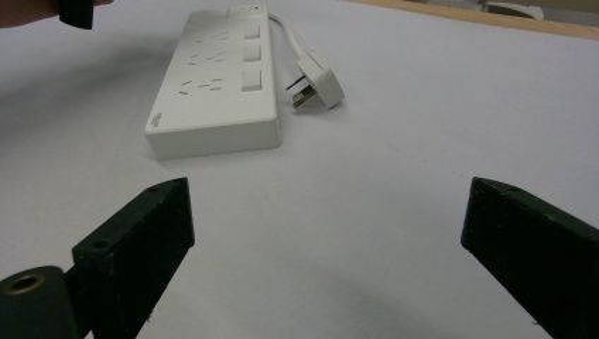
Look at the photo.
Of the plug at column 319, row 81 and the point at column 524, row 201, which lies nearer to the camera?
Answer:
point at column 524, row 201
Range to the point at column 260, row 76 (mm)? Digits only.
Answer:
227
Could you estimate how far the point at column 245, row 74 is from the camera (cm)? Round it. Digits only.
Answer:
23
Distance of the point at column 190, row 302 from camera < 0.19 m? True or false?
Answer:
True.
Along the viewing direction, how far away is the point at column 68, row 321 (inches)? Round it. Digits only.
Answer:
2
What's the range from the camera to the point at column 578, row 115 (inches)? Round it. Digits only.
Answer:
8
